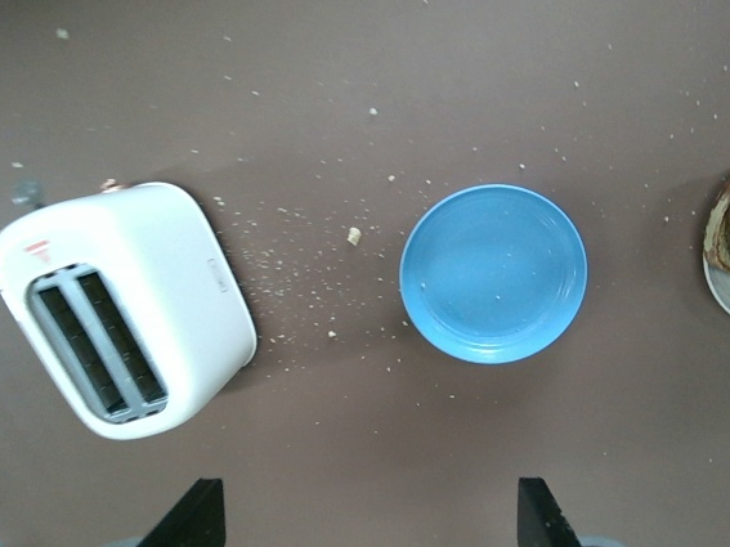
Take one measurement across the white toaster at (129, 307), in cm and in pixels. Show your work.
Actual size ≈ 21.4 cm
Edges: (75, 199), (186, 420)
Size in the image = √((186 − 75)² + (420 − 199)²) = 247 px
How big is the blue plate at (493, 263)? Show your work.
Actual size ≈ 19.6 cm
Edges: (401, 274), (586, 274)
Size in the image = 586 − 401 = 185 px
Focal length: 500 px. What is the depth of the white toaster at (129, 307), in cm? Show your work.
Depth = focal length × actual size / size in the image = 500 × 21.4 / 247 = 43.3 cm
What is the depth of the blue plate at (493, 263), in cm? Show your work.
Depth = focal length × actual size / size in the image = 500 × 19.6 / 185 = 53.0 cm
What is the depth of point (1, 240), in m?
0.41
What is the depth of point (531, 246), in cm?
53.4
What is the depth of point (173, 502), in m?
0.70
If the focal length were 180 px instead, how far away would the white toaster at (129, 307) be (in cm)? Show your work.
Depth = focal length × actual size / size in the image = 180 × 21.4 / 247 = 15.6 cm
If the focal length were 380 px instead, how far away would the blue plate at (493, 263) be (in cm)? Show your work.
Depth = focal length × actual size / size in the image = 380 × 19.6 / 185 = 40.3 cm
